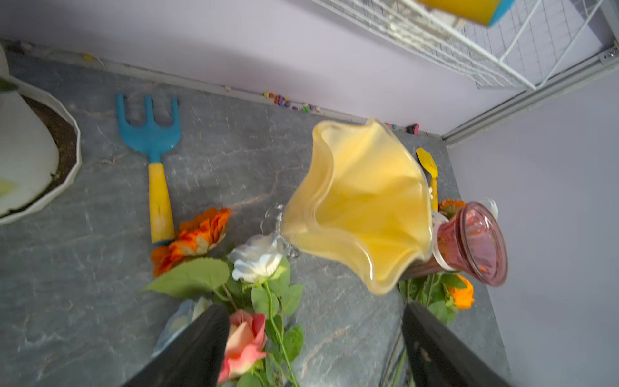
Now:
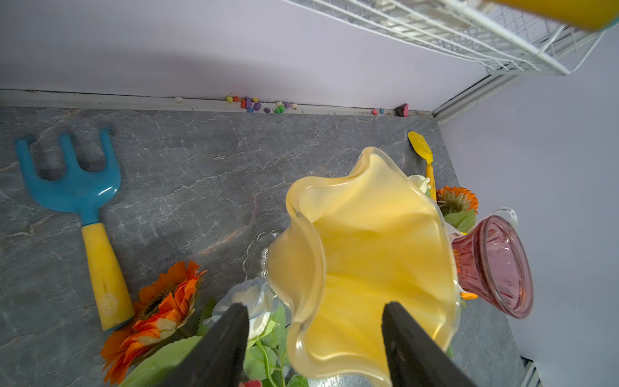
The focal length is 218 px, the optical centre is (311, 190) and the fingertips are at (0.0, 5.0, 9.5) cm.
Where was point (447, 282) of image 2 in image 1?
[424, 227]
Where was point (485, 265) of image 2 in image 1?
[463, 238]
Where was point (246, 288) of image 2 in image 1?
[262, 237]
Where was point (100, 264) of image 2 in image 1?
[157, 193]
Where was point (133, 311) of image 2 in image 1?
[174, 236]
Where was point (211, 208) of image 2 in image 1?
[242, 174]
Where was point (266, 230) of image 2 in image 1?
[283, 202]
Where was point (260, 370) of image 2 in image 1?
[265, 310]
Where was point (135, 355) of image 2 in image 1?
[177, 258]
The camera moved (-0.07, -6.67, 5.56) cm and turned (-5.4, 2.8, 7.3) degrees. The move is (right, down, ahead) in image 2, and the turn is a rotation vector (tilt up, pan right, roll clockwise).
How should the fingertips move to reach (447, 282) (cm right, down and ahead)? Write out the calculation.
In image 1: (424, 227)
Lens distortion: small
With the camera's turn undone = (424, 227) rotated by (5.4, -2.8, -7.3) degrees = (412, 192)
Shift in y = 192 - 282 = -90 px
Pixels from centre = 192 - 190 = 2 px
Depth = (focal length * move down - pixels from centre * move ahead) / shift = (218 * (-6.67) - 2 * 5.56) / (-90) = (-1454.06 - 11.12) / (-90) = -1465.18 / (-90) = 16.3 cm
Right of the camera ~ 10.2 cm
Down from the camera ~ 6.4 cm
From the fingertips = (right, down, depth) - fingertips = (10.2, 6.4, 16.3) - (0.0, 5.0, 9.5) = (10.2, 1.4, 6.8) cm
Between the fingers? no
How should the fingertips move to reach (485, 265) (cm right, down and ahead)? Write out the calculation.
In image 1: (463, 238)
Lens distortion: small
With the camera's turn undone = (463, 238) rotated by (5.4, -2.8, -7.3) degrees = (449, 198)
Shift in y = 198 - 265 = -67 px
Pixels from centre = 198 - 190 = 8 px
Depth = (focal length * move down - pixels from centre * move ahead) / shift = (218 * (-6.67) - 8 * 5.56) / (-67) = (-1454.06 - 44.48) / (-67) = -1498.54 / (-67) = 22.4 cm
Right of the camera ~ 17.9 cm
Down from the camera ~ 7.3 cm
From the fingertips = (right, down, depth) - fingertips = (17.9, 7.3, 22.4) - (0.0, 5.0, 9.5) = (17.9, 2.3, 12.9) cm
Between the fingers? no
